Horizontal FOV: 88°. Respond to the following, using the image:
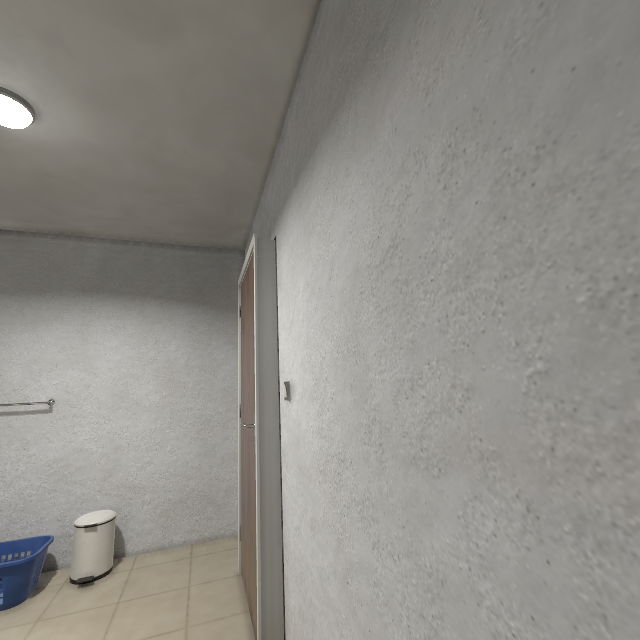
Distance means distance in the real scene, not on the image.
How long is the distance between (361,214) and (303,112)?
2.655 feet

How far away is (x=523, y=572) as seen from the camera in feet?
1.319

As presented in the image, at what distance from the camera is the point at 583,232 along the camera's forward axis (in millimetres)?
345

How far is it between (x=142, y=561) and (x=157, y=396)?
46.67 inches

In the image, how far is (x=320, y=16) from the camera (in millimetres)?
1181

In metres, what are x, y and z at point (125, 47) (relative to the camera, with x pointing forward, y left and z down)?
(1.304, 0.765, -1.071)

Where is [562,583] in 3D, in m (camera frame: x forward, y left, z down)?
(0.359, -0.262, 0.285)

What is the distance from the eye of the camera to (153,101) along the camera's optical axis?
61.13 inches

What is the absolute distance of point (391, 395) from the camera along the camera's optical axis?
2.264 ft

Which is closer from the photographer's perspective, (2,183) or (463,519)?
(463,519)

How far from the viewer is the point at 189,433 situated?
281.6 cm

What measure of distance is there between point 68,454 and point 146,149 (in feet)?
7.498

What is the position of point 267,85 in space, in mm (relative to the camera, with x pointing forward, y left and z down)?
(1498, 237, -1059)

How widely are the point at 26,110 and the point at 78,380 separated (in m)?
1.903

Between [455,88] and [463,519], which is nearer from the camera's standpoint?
[463,519]

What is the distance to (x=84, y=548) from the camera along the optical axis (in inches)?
87.21

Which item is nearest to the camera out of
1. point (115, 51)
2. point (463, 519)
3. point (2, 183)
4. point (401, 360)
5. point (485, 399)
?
point (485, 399)

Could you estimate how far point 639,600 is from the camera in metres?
0.296

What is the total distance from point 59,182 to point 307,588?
2.611 meters

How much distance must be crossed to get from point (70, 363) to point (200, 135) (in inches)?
81.83

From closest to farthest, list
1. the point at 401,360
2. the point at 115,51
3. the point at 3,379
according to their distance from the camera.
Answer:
the point at 401,360 < the point at 115,51 < the point at 3,379

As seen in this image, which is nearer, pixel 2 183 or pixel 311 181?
pixel 311 181

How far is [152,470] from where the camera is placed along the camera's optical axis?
2.677 m
